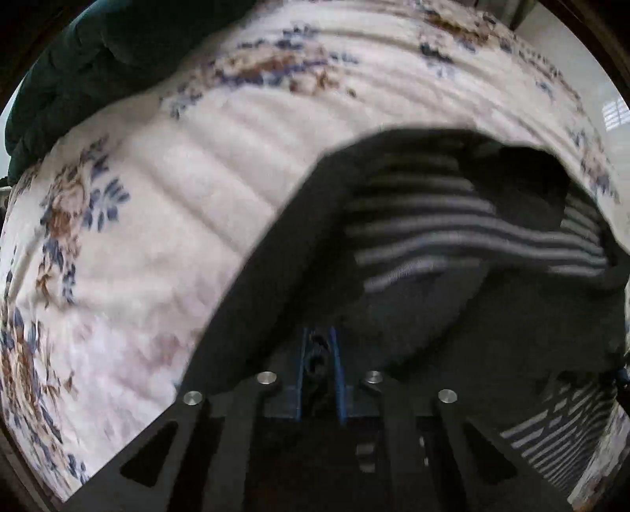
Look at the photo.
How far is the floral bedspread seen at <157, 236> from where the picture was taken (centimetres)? About 15.7 centimetres from the camera.
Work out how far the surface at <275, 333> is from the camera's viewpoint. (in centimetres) Somewhere near 12.9 centimetres.
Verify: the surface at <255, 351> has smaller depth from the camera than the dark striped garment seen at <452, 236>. Yes
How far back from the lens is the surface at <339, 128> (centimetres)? Around 18.3 centimetres.
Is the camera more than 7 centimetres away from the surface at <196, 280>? Yes
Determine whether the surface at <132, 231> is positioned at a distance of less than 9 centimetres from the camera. No
